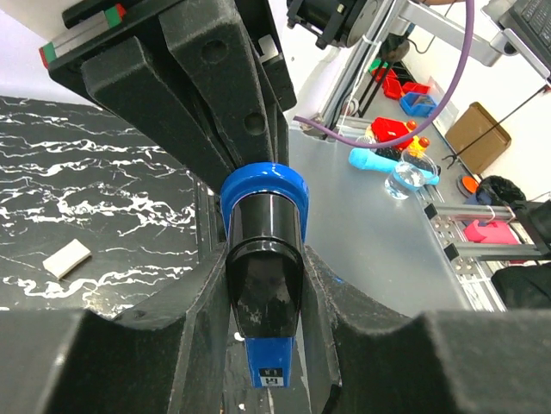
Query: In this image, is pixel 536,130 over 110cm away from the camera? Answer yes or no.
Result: Yes.
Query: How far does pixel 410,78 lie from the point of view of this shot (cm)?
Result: 288.2cm.
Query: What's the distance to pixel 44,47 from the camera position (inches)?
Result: 4.1in.
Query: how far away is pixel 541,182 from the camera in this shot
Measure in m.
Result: 1.995m.
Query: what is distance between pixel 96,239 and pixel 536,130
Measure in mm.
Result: 2448mm.
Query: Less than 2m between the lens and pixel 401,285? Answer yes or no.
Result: Yes.
